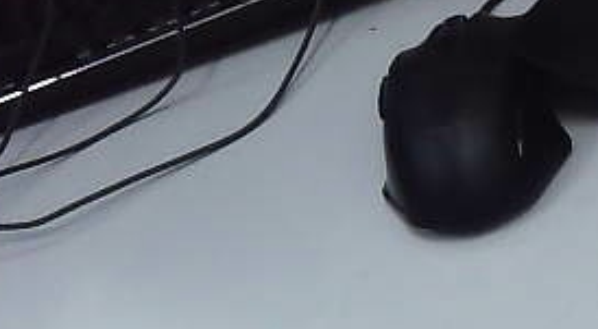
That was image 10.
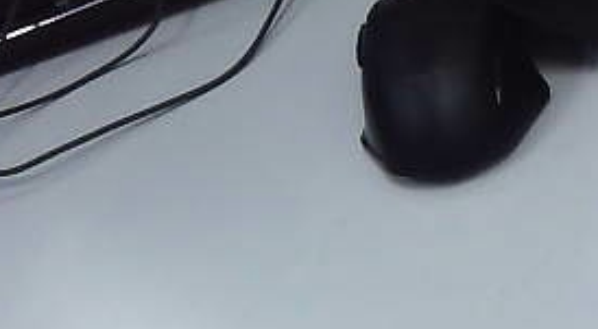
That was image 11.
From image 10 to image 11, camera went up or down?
Down.
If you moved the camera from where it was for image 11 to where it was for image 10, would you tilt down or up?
Up.
